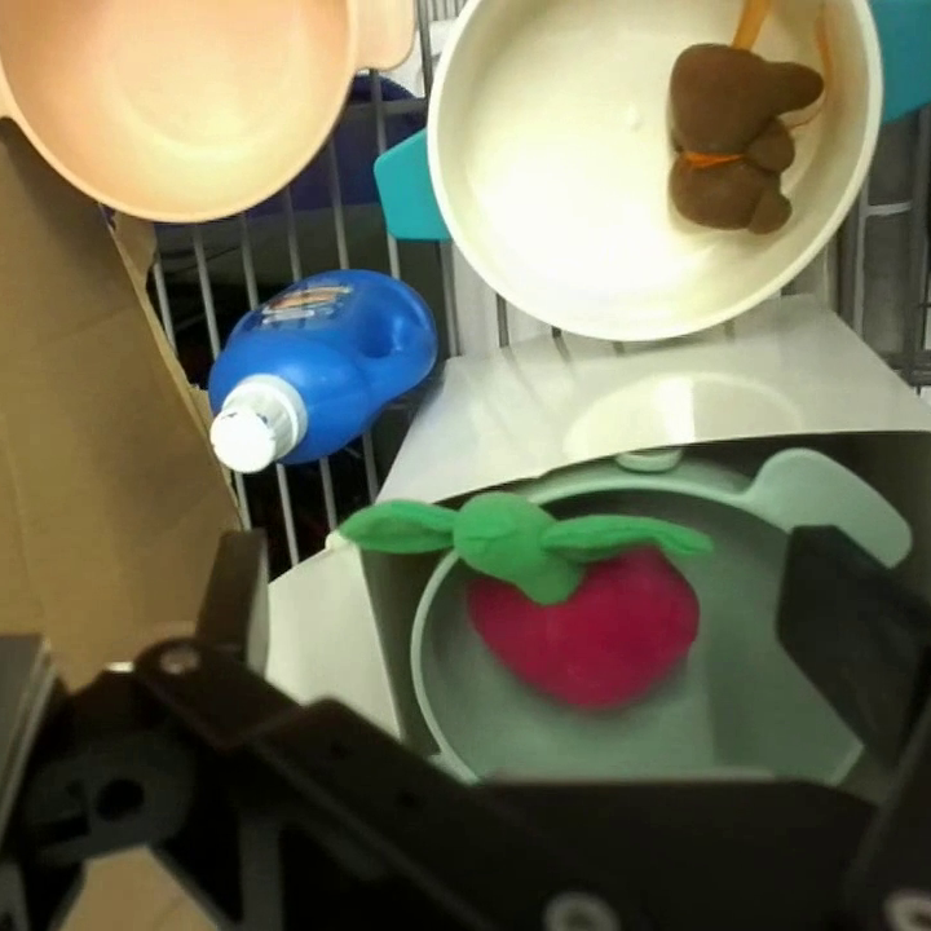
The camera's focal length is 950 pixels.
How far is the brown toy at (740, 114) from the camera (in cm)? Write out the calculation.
True size ≈ 3.8 cm
Edge pixels: (670, 95), (787, 127)
Apparent size = sqrt((787 - 670)^2 + (127 - 95)^2) = 121 px
Distance from the camera = focal length * true size / apparent size = 950 * 3.8 / 121 = 29.8 cm
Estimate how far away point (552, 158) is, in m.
0.328
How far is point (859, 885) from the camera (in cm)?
7.0
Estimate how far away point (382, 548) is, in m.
0.257
